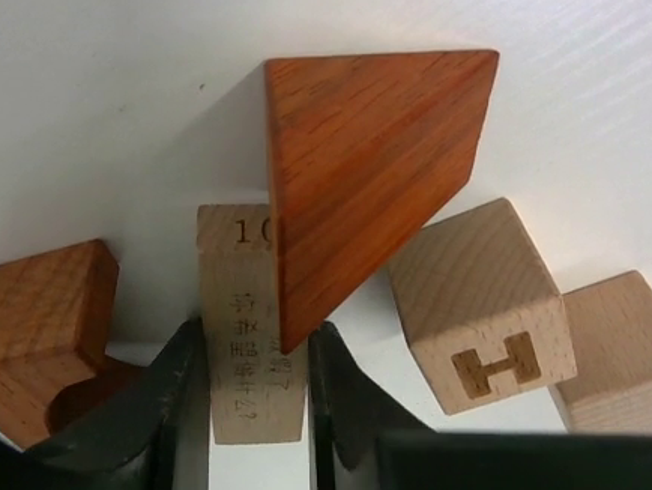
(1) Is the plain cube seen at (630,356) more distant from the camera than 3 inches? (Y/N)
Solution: Y
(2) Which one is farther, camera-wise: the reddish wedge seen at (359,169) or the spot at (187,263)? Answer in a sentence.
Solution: The spot at (187,263) is further away.
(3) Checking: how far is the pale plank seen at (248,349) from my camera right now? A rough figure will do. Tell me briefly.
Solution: 5 inches from the camera.
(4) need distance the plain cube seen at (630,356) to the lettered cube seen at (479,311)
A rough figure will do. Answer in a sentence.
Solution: It's about 2 inches.
